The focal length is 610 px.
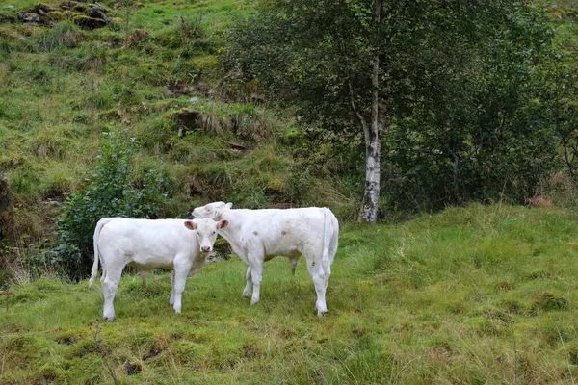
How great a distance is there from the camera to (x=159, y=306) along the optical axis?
392 inches

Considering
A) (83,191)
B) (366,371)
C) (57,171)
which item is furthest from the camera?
(57,171)

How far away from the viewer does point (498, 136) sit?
55.7 ft

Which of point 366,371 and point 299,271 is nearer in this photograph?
point 366,371

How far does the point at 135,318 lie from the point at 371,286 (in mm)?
3901

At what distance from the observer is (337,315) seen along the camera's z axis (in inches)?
356

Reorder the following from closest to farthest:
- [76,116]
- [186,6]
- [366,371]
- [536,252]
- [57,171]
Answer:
[366,371], [536,252], [57,171], [76,116], [186,6]

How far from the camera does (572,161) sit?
18031 mm

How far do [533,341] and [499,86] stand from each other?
1100 centimetres

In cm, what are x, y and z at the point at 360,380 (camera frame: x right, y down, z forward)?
(74, 194, 631)

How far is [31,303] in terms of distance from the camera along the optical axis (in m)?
11.2

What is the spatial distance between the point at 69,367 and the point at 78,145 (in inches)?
587

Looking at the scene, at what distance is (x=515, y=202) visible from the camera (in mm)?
16578

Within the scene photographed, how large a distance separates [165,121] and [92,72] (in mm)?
6184

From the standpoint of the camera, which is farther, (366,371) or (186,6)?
(186,6)

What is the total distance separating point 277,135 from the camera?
23.1 m

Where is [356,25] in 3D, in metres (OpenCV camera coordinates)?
(1.81, -4.44, 16.28)

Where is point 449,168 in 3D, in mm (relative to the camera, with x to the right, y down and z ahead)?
(4509, -663, 17219)

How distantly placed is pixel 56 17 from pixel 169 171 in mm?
15088

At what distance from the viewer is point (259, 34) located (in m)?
17.3

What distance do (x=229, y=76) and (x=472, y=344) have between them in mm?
20613

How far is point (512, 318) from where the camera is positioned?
8359 mm

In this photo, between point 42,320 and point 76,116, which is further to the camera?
point 76,116
